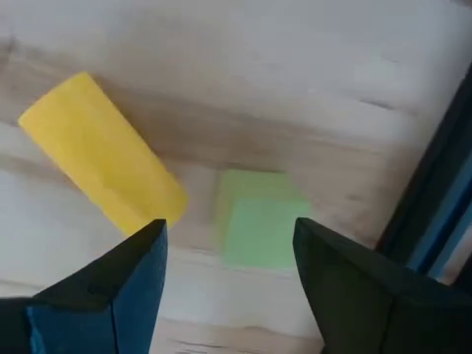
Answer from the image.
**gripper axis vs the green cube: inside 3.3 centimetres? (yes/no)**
yes

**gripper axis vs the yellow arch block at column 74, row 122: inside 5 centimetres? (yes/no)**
no

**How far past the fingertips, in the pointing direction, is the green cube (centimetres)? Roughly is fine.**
1

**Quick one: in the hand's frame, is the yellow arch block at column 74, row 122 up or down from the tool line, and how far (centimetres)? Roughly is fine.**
4 up

